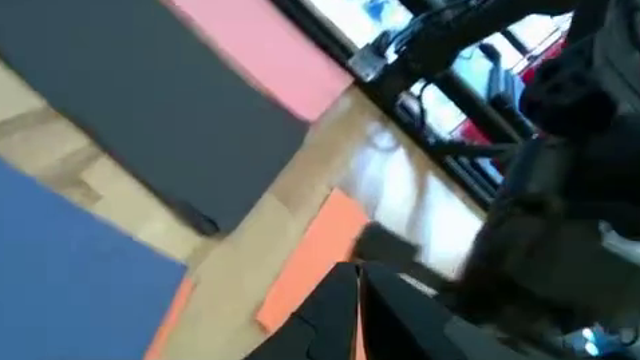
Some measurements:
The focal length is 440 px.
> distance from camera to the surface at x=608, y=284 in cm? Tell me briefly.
Around 19.1 centimetres.
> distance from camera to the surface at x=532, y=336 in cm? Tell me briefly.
Around 21.9 centimetres.
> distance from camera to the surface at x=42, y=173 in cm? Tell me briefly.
Around 30.1 centimetres.
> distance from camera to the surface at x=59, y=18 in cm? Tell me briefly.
Around 40.5 centimetres.
